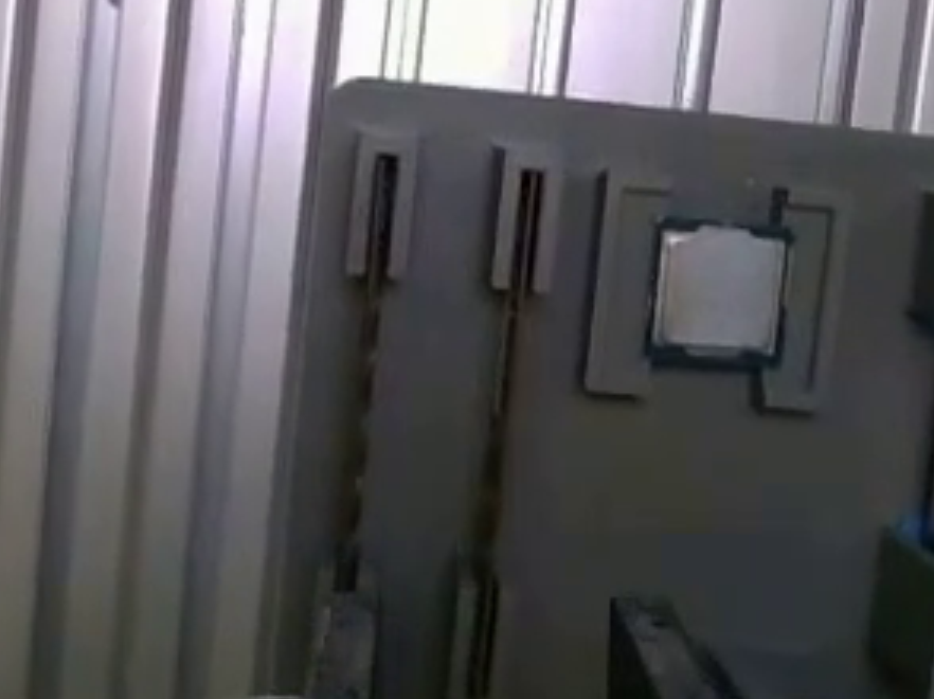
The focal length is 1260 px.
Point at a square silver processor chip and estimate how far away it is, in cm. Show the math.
Pixel: (719, 274)
Edge pixels: (711, 368), (724, 222)
Size in pixels = √((724 - 711)² + (368 - 222)²) = 147 px
Physical size ≈ 3.8 cm
Distance = focal length · physical size / size in pixels = 1260 · 3.8 / 147 = 32.6 cm
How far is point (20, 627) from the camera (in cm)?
33.9
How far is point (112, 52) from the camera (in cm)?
33.1
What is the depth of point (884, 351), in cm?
33.6
